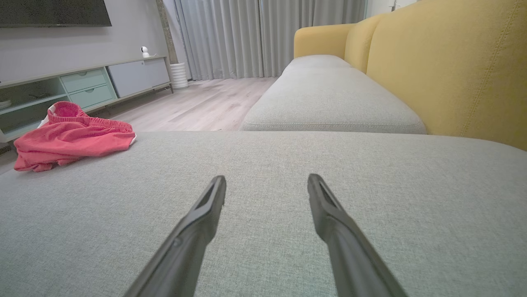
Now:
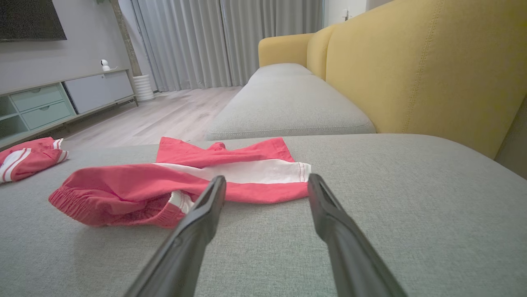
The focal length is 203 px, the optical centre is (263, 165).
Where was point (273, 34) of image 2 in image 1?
[310, 24]
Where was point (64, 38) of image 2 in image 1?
[109, 24]
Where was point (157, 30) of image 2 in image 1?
[195, 19]
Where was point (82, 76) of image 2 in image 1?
[124, 62]
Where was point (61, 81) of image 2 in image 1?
[105, 66]
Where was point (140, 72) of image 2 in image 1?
[176, 60]
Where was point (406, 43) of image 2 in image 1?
[475, 36]
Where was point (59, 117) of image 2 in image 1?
[102, 100]
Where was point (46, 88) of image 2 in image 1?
[91, 72]
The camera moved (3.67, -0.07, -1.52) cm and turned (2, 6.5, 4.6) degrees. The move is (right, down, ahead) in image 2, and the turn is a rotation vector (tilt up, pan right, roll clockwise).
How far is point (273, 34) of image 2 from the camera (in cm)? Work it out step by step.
Match in image 1: (310, 24)
Lens distortion: small
With the camera's turn undone = (310, 24) rotated by (-2, -6.5, -4.6) degrees = (275, 34)
Shift in x = 275 − 273 = 2 px, too small to triangulate
Depth ≈ 323.9 cm
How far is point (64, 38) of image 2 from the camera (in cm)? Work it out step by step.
Match in image 1: (109, 24)
Lens distortion: too large to triangulate
Depth ≈ 206.0 cm
